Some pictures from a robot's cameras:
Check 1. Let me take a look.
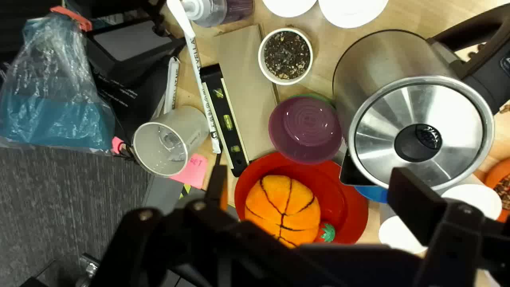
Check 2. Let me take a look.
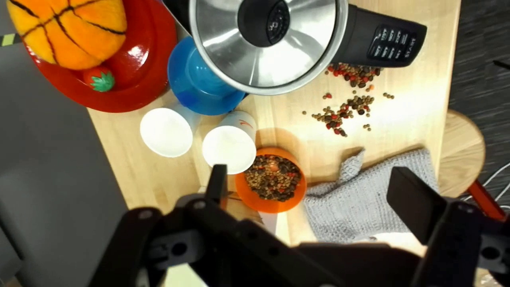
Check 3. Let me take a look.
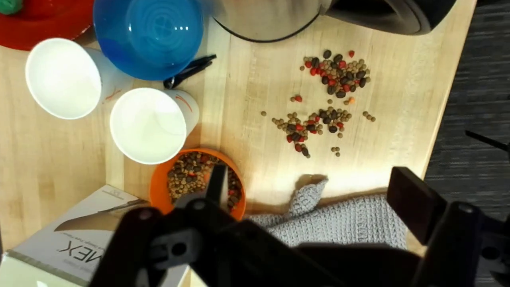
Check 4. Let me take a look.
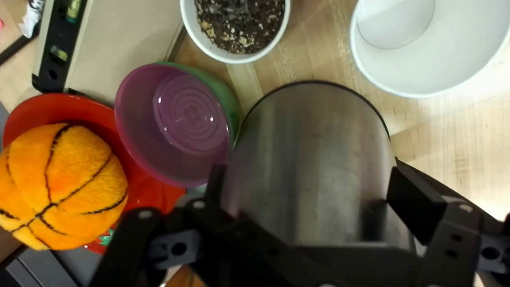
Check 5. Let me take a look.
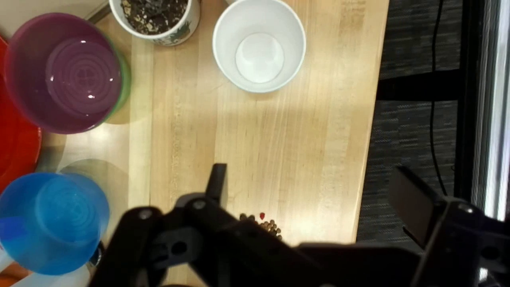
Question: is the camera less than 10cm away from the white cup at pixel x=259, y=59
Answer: No.

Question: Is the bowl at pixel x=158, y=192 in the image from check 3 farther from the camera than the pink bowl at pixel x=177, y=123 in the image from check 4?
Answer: Yes.

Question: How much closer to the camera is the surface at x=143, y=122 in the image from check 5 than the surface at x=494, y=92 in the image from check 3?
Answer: 92cm.

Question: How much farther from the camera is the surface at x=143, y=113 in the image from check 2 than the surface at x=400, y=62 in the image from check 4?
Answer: 30cm.

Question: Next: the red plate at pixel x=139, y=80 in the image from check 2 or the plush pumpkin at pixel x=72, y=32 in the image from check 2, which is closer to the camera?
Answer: The plush pumpkin.

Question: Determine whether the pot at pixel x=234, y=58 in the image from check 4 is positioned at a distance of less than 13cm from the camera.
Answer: No.

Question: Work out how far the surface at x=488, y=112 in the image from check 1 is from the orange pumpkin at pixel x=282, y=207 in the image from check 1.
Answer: 33cm.

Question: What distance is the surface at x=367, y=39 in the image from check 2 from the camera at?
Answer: 21cm.

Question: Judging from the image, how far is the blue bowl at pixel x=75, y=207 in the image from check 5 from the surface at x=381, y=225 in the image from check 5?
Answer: 136cm.

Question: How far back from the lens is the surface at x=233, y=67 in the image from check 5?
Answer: 31cm.

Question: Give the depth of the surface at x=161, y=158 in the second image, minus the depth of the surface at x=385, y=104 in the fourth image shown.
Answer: 28cm.

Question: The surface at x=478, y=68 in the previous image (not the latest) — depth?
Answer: 16cm.

